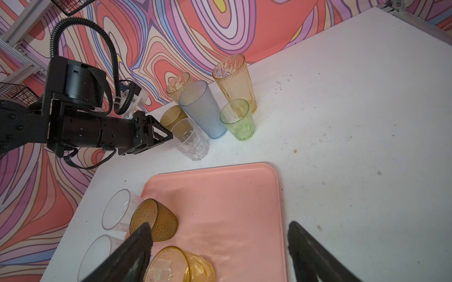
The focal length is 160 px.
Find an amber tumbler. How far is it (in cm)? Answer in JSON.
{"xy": [236, 81], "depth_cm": 35.5}
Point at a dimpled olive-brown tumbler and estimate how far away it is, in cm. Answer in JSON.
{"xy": [151, 213], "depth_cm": 31.4}
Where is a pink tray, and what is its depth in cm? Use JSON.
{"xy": [223, 202], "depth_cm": 34.0}
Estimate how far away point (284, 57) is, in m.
0.519
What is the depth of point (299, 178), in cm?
29.9
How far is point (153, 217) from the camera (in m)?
0.306
